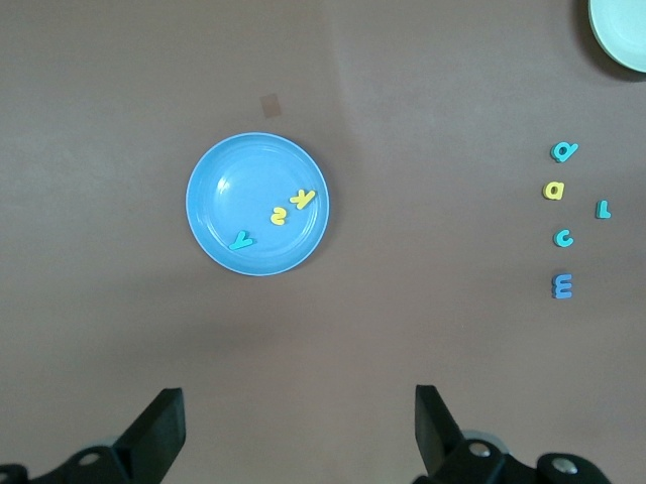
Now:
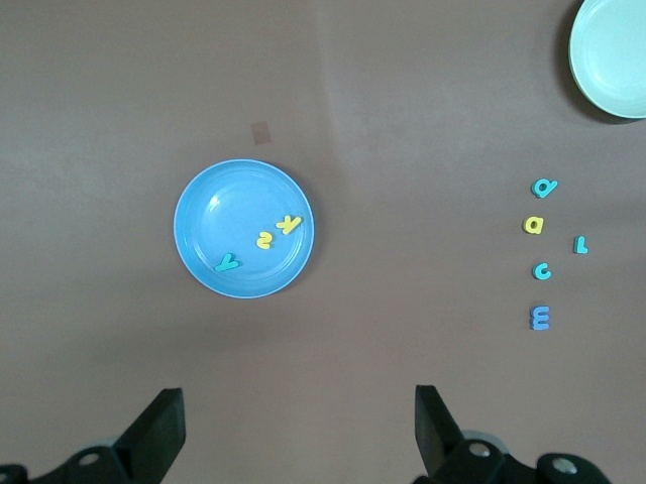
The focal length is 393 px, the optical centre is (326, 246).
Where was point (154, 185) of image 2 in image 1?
[164, 163]
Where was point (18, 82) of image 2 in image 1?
[21, 62]
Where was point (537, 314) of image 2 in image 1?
[559, 282]
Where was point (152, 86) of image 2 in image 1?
[158, 61]
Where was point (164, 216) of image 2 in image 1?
[175, 195]
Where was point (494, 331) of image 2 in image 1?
[515, 301]
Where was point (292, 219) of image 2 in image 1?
[306, 193]
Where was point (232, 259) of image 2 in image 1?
[246, 237]
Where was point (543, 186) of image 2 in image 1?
[563, 149]
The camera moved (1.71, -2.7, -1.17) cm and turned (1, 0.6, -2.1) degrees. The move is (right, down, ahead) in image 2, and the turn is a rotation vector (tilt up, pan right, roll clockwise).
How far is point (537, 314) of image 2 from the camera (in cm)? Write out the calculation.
Match in image 1: (559, 282)
Lens distortion: small
With the camera's turn undone = (559, 282) rotated by (-1, -0.6, 2.1) degrees = (552, 297)
Parallax in y = 297 − 314 = -17 px
Pixels from centre = 297 − 246 = 51 px
Depth = (focal length × move down − pixels from centre × move ahead) / parallax = (393 × (-2.7) − 51 × (-1.17)) / (-17) = (-1061.1 − (-59.67)) / (-17) = -1001.43 / (-17) = 58.9 cm
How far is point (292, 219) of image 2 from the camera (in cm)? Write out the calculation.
Match in image 1: (306, 193)
Lens distortion: small
With the camera's turn undone = (306, 193) rotated by (-1, -0.6, 2.1) degrees = (304, 199)
Parallax in y = 199 − 219 = -20 px
Pixels from centre = 199 − 246 = -47 px
Depth = (focal length × move down − pixels from centre × move ahead) / parallax = (393 × (-2.7) − (-47) × (-1.17)) / (-20) = (-1061.1 − 54.99) / (-20) = -1116.09 / (-20) = 55.8 cm
